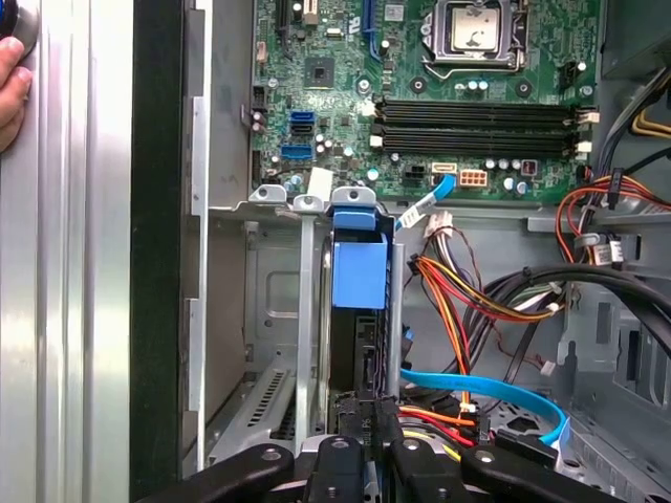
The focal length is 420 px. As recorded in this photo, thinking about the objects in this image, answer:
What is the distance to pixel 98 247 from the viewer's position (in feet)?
1.090

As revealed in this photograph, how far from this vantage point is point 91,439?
13.38 inches

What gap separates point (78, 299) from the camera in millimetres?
334

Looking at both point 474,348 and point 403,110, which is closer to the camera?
point 474,348

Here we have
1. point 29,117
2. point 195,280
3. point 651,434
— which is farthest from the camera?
point 29,117

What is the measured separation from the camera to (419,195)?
30.5cm

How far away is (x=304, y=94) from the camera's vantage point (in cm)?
30.3

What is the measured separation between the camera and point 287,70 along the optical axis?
0.994ft

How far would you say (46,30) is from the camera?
1.066 feet

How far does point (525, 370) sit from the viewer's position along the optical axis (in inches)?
12.58

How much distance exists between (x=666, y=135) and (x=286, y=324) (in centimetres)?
28.1

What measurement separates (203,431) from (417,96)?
0.840ft

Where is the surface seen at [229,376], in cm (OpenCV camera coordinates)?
(-6.9, 7.9, 27.1)

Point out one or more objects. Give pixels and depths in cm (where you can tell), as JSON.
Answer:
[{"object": "disk", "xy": [360, 276], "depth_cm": 16.7}, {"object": "blue data cable", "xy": [492, 391]}]

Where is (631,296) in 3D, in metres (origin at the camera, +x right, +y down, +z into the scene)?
(0.160, 0.021, 0.221)

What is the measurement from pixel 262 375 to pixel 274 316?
46 mm

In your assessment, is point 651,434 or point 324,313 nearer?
point 324,313

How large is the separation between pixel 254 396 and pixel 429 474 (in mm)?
188
